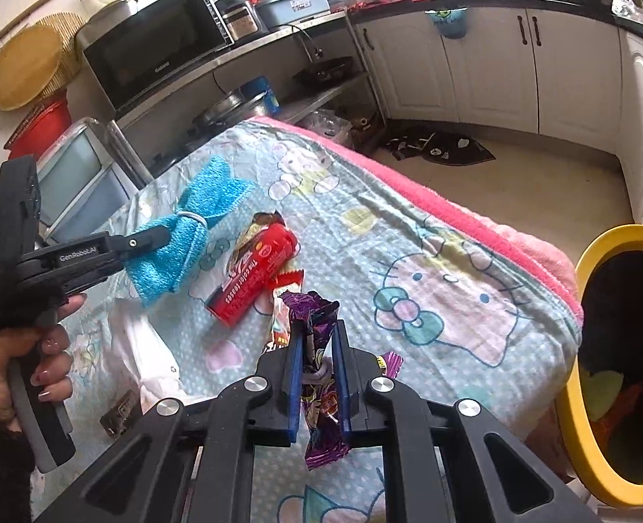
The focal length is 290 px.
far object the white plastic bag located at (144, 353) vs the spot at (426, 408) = white plastic bag located at (144, 353)
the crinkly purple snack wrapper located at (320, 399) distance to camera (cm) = 11.0
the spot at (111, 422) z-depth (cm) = 18.2
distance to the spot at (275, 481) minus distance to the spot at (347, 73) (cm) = -105.3
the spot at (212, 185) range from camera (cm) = 24.9
